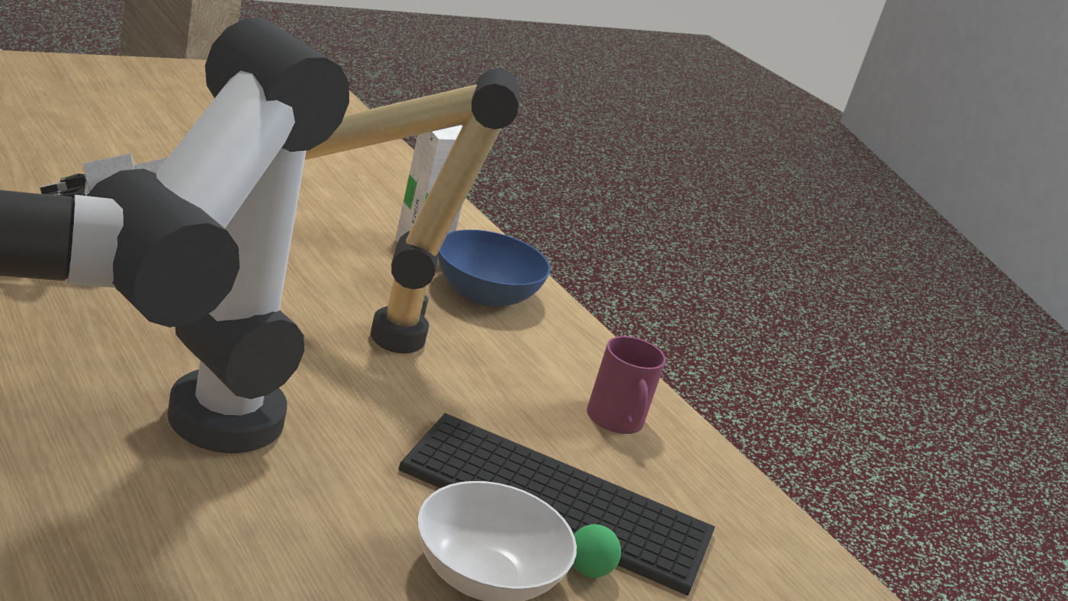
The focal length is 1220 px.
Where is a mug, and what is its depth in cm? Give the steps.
Pixel: (625, 384)
Opposite edges: (610, 430), (640, 339)
Apparent span = sqrt((640 - 610)^2 + (430 - 339)^2) = 96 px
Real span ≈ 12.8 cm
Depth = focal length * real span / apparent span = 1220 * 12.8 / 96 = 162.7 cm
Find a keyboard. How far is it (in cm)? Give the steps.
Pixel: (572, 493)
Opposite edges: (421, 440), (701, 561)
Apparent span = sqrt((701 - 421)^2 + (561 - 440)^2) = 305 px
Real span ≈ 35.4 cm
Depth = focal length * real span / apparent span = 1220 * 35.4 / 305 = 141.6 cm
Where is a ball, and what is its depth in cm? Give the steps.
Pixel: (596, 551)
Opposite edges: (595, 577), (598, 525)
Apparent span = sqrt((598 - 595)^2 + (577 - 525)^2) = 52 px
Real span ≈ 5.5 cm
Depth = focal length * real span / apparent span = 1220 * 5.5 / 52 = 129.0 cm
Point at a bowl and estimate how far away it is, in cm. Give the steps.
Pixel: (495, 541)
Opposite edges: (420, 541), (574, 541)
Apparent span = 574 - 420 = 154 px
Real span ≈ 16.3 cm
Depth = focal length * real span / apparent span = 1220 * 16.3 / 154 = 129.1 cm
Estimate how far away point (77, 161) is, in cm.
191.1
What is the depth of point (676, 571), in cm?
134.8
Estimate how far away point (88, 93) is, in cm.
215.7
